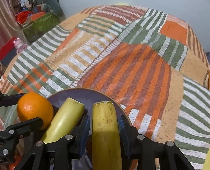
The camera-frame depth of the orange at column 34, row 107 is 11.0 cm.
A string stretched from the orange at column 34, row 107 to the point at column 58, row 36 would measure 31.3 cm.
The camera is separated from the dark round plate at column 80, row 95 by 17.0 cm.
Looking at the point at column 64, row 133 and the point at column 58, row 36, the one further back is the point at column 58, row 36.
